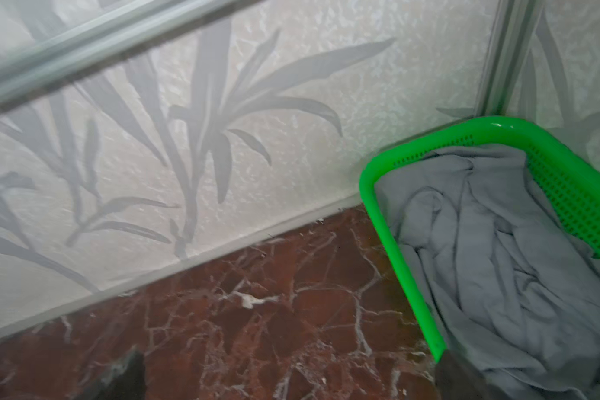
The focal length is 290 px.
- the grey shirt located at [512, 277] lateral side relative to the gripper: Right
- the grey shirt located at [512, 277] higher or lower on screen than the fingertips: Higher
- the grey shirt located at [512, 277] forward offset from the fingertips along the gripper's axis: 9 inches
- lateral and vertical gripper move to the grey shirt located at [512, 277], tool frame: Right 12 inches, then down 7 inches
